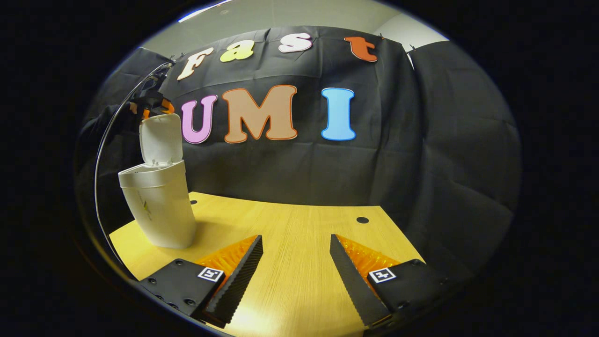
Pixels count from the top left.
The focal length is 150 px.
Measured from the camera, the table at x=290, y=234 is 0.50 meters away.
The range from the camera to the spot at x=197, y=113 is 0.64 meters.
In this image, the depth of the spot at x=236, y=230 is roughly 0.49 meters.
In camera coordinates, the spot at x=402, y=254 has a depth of 0.35 meters.
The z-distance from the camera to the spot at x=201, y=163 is 0.73 meters.
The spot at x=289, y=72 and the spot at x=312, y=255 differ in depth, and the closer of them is the spot at x=312, y=255.
